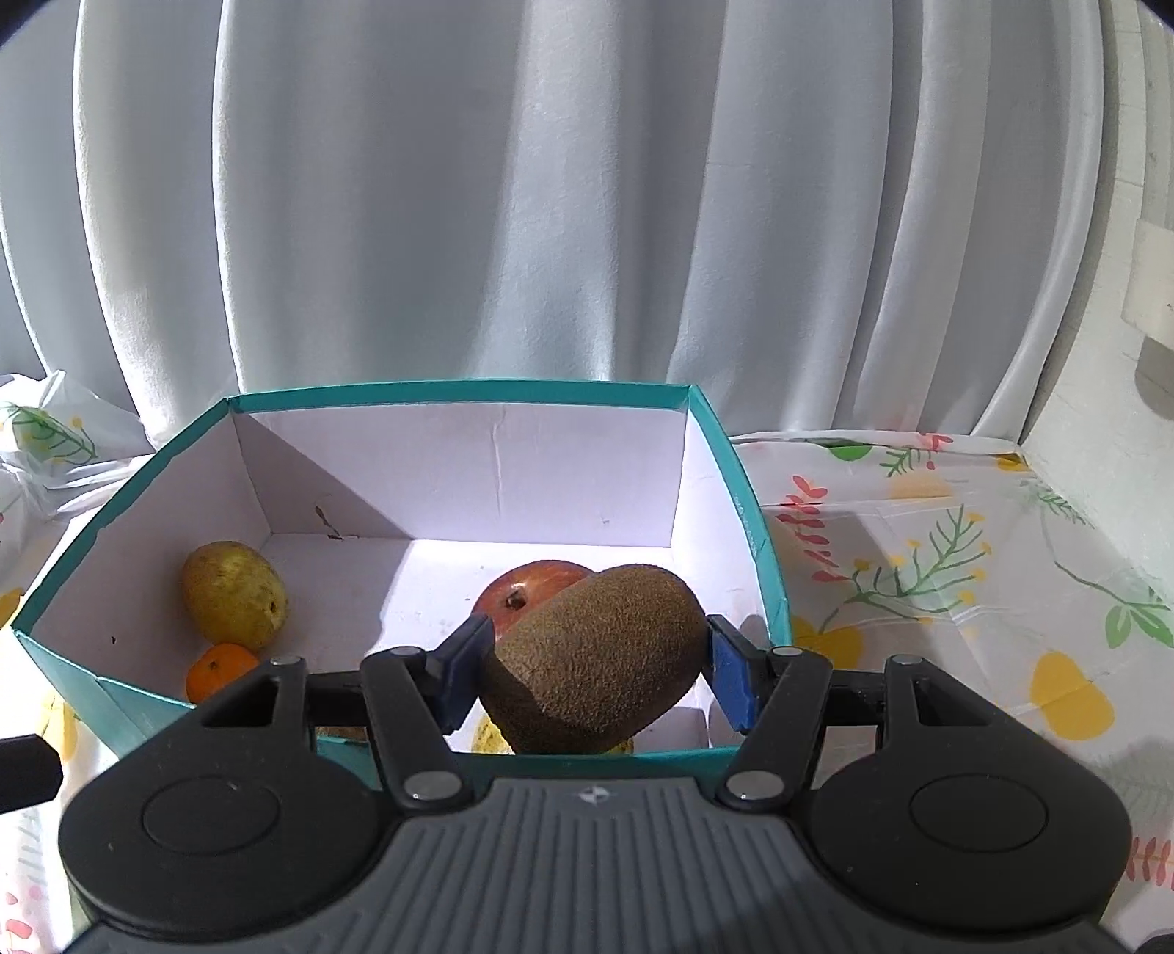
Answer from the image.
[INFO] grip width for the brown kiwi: 37mm
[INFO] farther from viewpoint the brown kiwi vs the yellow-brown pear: the yellow-brown pear
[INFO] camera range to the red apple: 232mm
